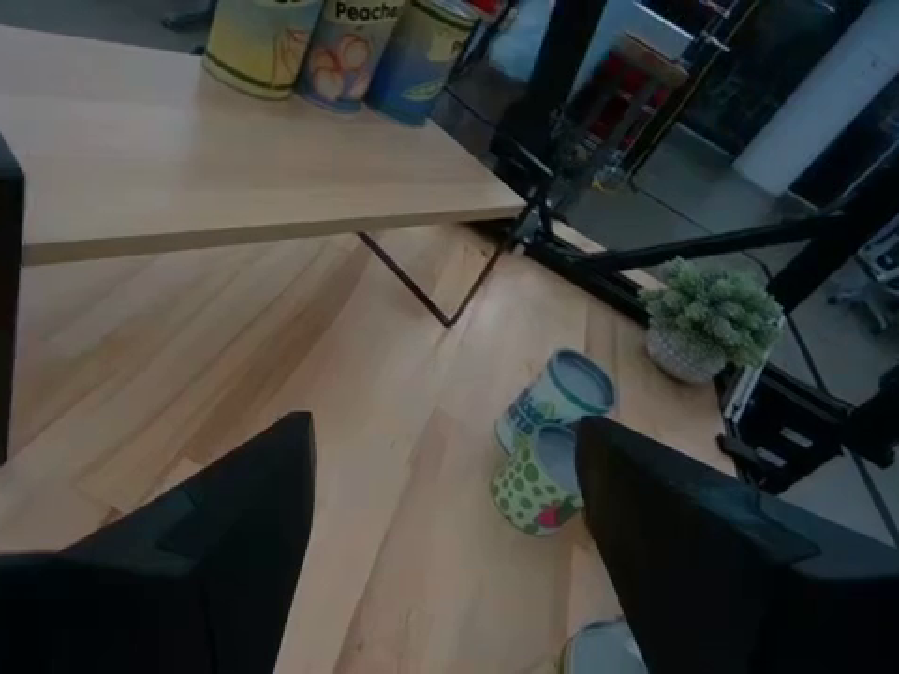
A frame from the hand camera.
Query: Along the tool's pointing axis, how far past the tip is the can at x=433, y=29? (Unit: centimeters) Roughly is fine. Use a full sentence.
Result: The axial distance from the jaws to the can at x=433, y=29 is 43 cm.
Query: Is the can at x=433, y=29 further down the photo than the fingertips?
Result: No.
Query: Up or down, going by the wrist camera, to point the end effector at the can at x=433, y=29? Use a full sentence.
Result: In this camera frame, the fingers aim at the can at x=433, y=29 once they move up.
